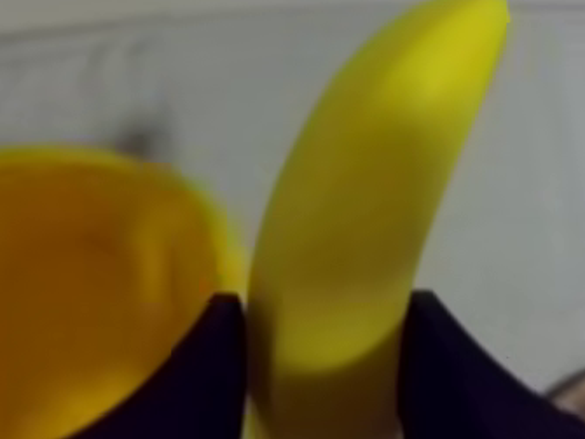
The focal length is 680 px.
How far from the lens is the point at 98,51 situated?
434mm

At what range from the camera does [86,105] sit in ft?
1.392

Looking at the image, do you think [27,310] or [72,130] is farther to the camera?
[72,130]

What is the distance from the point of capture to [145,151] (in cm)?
42.0

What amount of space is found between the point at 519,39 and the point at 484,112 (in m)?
0.068

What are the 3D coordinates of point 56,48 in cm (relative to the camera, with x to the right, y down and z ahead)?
(-16.2, -11.6, 43.3)

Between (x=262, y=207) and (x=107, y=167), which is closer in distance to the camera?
(x=107, y=167)

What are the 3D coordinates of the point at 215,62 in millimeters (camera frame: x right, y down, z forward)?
(-51, -103, 437)

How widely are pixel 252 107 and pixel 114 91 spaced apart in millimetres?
92

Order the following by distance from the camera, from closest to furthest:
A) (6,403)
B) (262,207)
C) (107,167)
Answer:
(107,167), (6,403), (262,207)

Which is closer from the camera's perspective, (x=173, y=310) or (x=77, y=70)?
(x=173, y=310)

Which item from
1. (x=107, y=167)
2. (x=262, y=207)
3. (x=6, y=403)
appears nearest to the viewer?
(x=107, y=167)

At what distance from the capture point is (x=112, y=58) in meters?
0.434

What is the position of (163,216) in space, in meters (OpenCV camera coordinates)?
(-0.064, -0.002, 0.330)

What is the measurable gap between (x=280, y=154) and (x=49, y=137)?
150mm

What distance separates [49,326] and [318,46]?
0.817ft

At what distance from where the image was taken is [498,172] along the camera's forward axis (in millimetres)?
433

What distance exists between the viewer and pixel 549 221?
16.83 inches

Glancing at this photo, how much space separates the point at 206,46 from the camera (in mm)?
439

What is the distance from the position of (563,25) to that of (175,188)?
0.334 metres

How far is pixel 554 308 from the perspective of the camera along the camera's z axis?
0.413m

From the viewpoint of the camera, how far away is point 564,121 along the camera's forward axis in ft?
1.464

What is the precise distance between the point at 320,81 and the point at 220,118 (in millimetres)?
70
